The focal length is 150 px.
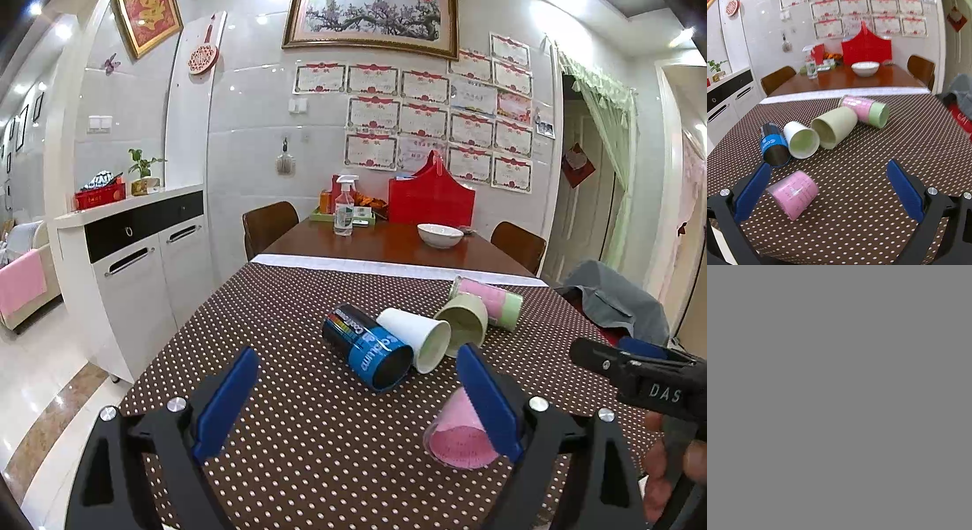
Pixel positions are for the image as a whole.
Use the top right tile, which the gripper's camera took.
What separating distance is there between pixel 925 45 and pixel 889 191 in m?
1.464

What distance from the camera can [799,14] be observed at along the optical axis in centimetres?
100.7

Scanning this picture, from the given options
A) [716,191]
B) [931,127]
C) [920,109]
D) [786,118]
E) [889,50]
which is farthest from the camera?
[889,50]

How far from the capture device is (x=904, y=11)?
2.903ft

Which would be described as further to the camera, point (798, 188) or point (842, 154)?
point (842, 154)

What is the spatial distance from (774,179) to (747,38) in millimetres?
1698

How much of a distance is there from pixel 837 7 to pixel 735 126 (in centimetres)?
127.2

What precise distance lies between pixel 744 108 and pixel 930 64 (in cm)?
175.6

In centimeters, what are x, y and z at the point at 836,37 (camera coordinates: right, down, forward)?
(-1.4, -87.3, 113.6)

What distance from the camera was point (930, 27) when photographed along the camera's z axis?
921 millimetres

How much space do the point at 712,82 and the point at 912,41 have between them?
202.2cm

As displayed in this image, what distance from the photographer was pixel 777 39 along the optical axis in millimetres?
1169

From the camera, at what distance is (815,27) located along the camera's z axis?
1086 mm

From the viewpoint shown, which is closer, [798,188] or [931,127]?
[798,188]

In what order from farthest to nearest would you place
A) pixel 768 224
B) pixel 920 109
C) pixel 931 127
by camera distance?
1. pixel 920 109
2. pixel 931 127
3. pixel 768 224

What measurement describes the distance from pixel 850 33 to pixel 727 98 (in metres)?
1.333

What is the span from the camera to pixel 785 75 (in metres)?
1.052

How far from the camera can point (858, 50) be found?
1.031 meters

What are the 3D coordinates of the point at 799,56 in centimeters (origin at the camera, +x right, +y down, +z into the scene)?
(-39.0, -76.1, 127.9)

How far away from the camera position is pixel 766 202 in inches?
9.34

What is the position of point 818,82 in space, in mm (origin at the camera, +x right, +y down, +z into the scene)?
(-120, -288, 797)

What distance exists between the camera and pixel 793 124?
1.140ft

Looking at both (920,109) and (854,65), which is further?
(854,65)
